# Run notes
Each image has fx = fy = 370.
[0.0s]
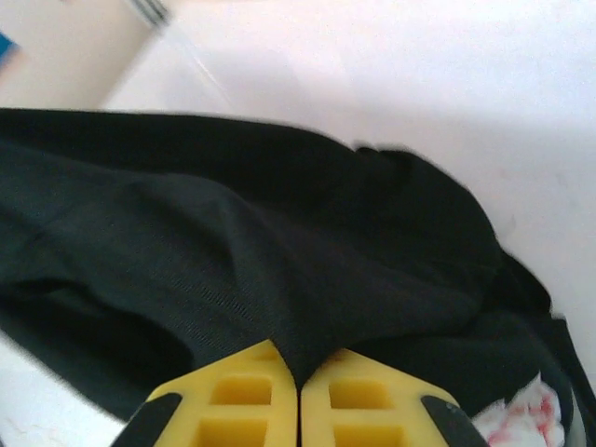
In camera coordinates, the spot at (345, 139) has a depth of 0.39 m.
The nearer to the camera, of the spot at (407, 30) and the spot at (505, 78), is the spot at (505, 78).
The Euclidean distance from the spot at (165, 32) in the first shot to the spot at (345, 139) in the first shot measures 0.50 m.
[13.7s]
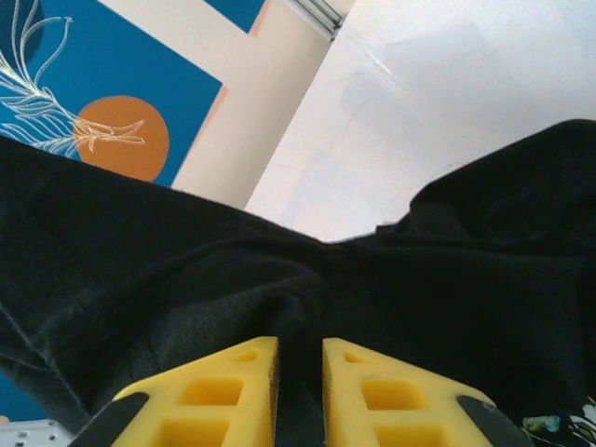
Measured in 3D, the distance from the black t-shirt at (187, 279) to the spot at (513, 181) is 0.23 m.
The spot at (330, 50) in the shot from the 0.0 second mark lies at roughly 0.46 m from the camera.
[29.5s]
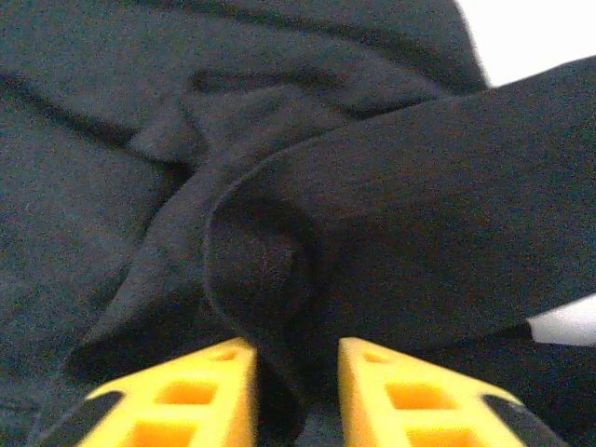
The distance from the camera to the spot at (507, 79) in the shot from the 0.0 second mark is 0.34 m.
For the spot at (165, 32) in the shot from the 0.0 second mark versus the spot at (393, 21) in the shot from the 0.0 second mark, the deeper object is the spot at (165, 32) in the shot from the 0.0 second mark.
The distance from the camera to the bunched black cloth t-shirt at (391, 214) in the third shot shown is 0.11 m.
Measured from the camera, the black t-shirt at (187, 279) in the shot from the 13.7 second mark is 0.13 m away.
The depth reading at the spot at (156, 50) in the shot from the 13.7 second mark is 0.65 m.
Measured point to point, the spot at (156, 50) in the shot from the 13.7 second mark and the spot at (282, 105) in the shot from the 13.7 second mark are 0.26 m apart.
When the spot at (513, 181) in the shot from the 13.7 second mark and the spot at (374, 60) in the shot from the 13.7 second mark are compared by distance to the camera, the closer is the spot at (513, 181) in the shot from the 13.7 second mark.
